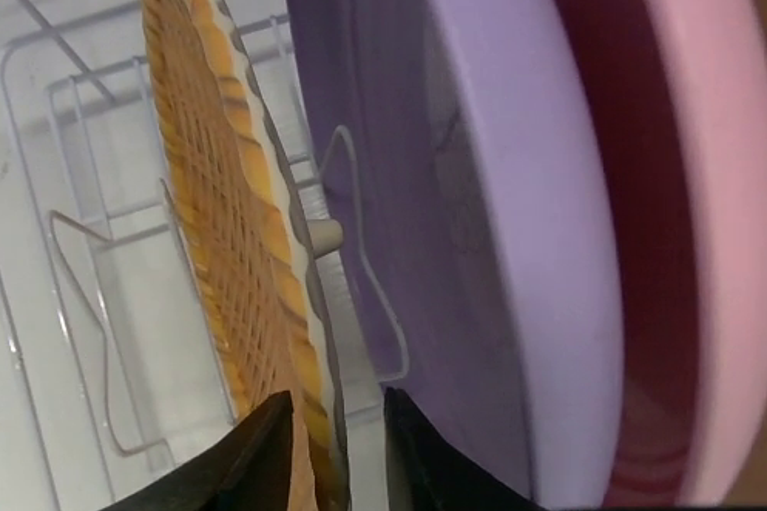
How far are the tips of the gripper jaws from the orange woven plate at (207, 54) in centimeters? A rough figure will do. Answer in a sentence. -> I'd put it at 8 cm.
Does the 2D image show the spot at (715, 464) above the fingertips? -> No.
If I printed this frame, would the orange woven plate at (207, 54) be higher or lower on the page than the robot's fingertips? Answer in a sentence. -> The orange woven plate at (207, 54) is higher in the frame.
